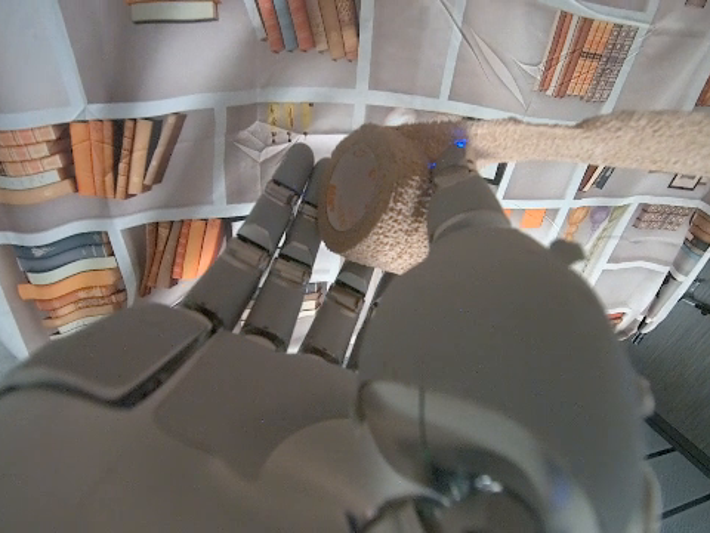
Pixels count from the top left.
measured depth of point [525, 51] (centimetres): 54.0
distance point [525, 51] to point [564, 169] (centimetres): 24.5
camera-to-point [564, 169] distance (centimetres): 68.1
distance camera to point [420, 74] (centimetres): 49.8
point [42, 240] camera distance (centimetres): 44.9
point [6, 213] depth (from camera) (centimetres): 42.3
